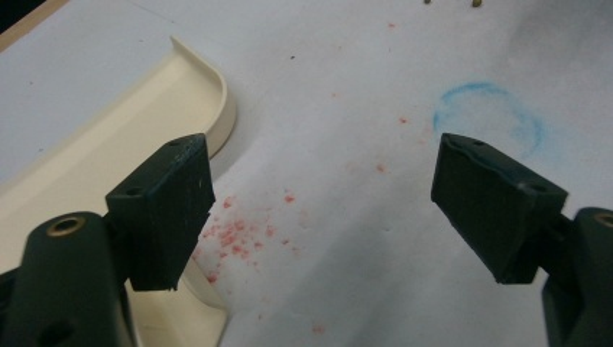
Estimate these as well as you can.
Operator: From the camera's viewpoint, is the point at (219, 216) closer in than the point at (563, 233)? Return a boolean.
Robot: false
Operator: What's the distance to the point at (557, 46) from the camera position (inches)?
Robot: about 6.2 inches
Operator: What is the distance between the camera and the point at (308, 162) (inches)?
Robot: about 6.3 inches
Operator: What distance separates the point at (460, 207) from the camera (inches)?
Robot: about 3.5 inches
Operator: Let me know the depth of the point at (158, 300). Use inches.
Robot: about 5.6 inches
